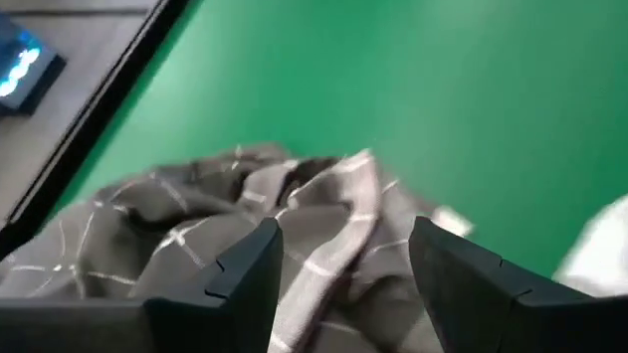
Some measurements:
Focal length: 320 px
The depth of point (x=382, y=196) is 185 mm.
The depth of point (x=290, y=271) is 163 mm.
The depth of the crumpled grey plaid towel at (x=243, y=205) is 194 mm.
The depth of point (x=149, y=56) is 351 mm.
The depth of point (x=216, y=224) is 163 mm.
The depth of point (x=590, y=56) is 194 mm.
